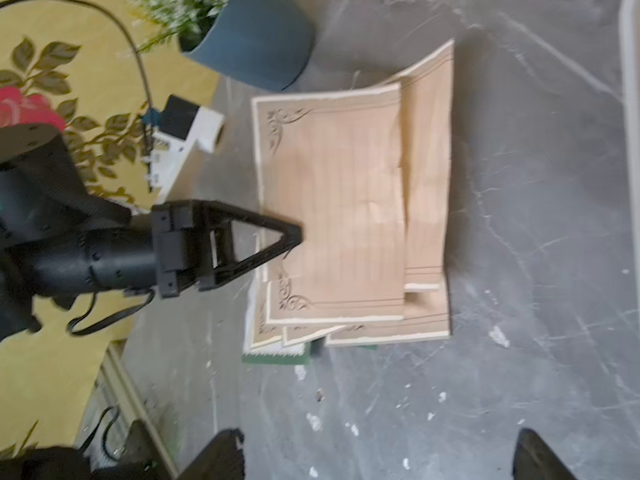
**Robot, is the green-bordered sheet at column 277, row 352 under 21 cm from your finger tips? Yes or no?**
no

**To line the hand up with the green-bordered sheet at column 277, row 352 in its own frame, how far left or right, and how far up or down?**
9.2 cm left, 20.4 cm down

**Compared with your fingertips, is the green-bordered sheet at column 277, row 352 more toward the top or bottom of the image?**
top

